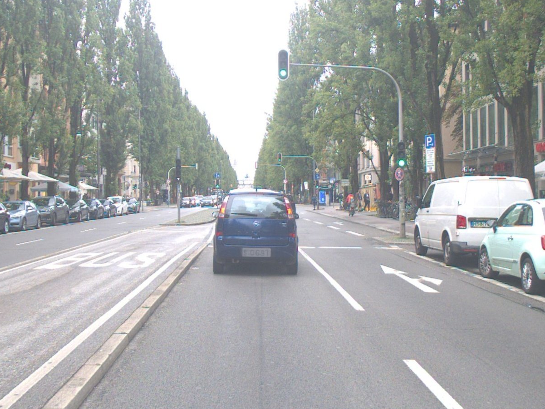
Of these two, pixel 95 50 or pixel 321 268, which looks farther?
pixel 95 50

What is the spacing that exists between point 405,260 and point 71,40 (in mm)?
49765

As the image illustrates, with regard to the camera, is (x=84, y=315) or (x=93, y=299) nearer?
(x=84, y=315)

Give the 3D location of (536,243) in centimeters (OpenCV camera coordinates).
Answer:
(426, 61, 1191)

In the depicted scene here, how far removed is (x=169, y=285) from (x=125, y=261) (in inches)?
174

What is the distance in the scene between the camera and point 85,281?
12.0 meters

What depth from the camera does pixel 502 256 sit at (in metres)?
13.4

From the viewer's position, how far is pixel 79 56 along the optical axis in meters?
60.7

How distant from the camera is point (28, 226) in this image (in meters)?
35.7

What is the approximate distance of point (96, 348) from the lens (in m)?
6.79

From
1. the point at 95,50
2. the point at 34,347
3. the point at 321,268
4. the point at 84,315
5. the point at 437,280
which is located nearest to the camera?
the point at 34,347

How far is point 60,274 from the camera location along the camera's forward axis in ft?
42.8

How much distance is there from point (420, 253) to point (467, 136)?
39502 millimetres

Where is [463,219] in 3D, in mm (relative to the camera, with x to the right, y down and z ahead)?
(4156, 313, 16001)

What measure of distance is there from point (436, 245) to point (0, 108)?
36.1 m

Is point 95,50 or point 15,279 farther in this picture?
point 95,50

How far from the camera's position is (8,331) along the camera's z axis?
7517 mm

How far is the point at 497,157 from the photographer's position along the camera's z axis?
4930 cm

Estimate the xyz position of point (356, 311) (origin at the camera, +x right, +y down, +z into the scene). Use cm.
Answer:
(111, 135, 976)

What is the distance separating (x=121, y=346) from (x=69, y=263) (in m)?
8.54

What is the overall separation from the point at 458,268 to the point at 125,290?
7.82 m

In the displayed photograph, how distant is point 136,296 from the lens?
10260mm

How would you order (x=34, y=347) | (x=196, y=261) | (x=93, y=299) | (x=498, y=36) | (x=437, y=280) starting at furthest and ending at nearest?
(x=498, y=36), (x=196, y=261), (x=437, y=280), (x=93, y=299), (x=34, y=347)
